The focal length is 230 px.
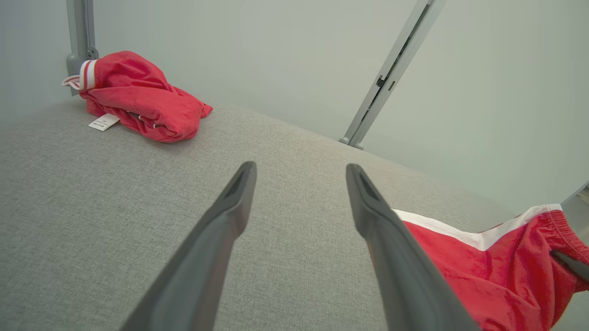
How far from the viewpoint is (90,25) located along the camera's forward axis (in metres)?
0.706

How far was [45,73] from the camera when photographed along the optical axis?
1.883 ft

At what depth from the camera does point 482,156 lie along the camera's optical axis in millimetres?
875

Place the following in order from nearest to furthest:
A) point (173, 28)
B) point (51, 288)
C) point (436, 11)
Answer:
point (51, 288) → point (436, 11) → point (173, 28)

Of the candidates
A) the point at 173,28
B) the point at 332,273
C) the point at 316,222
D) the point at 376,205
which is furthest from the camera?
the point at 173,28

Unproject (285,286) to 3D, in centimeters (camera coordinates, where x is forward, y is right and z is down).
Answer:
(21.5, -0.7, 12.5)

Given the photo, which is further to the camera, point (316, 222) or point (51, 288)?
point (316, 222)

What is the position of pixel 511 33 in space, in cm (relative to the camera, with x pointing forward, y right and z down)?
(65.7, 67.9, -38.8)

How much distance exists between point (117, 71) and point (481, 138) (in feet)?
3.622

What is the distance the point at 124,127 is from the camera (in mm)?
308

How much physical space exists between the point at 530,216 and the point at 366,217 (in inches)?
16.04

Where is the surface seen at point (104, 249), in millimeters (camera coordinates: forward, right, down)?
(187, -163, 80)

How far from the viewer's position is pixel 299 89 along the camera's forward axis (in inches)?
31.72

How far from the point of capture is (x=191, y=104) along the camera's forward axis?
1.037 feet

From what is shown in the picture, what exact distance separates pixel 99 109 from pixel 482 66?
101.3 cm

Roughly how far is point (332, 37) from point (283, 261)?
0.701 metres

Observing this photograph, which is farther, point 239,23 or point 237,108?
point 239,23

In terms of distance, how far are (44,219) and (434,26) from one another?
36.93 inches

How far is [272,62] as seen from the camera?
762 mm

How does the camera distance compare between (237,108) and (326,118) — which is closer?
(237,108)

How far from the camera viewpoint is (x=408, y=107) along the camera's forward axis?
80.8 cm

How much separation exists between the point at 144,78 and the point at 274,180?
233 mm

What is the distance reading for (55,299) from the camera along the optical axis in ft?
0.503
